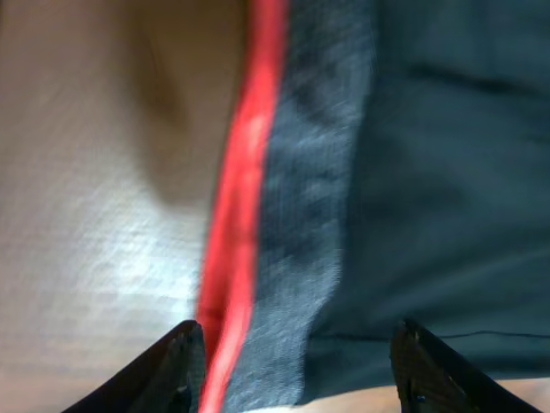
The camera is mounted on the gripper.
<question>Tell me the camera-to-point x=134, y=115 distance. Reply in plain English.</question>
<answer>About 0.146 m from the camera.</answer>
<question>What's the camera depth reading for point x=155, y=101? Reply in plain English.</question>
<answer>I'd say 0.146 m.</answer>
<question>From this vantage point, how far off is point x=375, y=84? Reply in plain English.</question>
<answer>I'd estimate 0.160 m.</answer>
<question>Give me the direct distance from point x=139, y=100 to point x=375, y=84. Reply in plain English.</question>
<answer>I'd say 0.097 m.</answer>
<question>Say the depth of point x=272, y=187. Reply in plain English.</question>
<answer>That's 0.156 m.</answer>
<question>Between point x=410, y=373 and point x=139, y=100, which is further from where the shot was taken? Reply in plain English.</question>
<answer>Point x=139, y=100 lies farther out.</answer>
